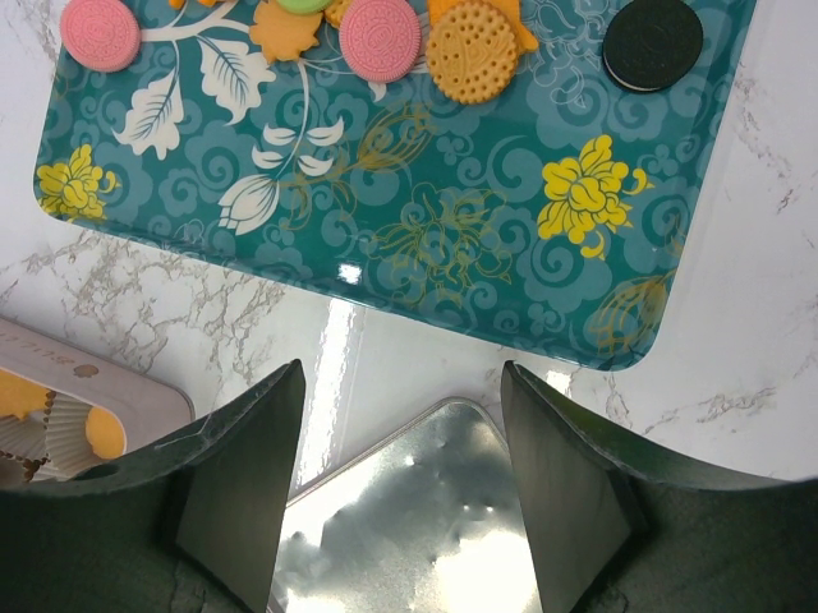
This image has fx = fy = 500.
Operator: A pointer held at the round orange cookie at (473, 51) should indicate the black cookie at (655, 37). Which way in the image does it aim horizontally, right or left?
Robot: right
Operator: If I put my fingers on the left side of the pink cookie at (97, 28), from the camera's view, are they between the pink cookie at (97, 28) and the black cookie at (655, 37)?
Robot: no
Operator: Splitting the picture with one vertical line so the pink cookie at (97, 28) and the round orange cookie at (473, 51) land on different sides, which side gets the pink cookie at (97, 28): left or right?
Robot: left
